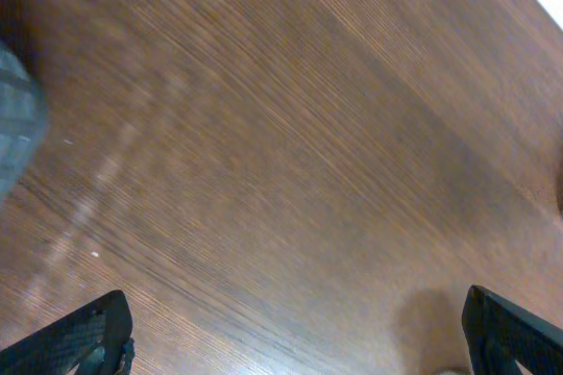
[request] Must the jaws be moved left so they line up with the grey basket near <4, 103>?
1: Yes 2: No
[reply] 1
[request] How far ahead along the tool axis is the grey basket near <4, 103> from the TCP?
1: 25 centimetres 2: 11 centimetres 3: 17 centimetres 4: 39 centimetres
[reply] 2
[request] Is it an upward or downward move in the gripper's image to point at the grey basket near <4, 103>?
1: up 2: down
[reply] 1
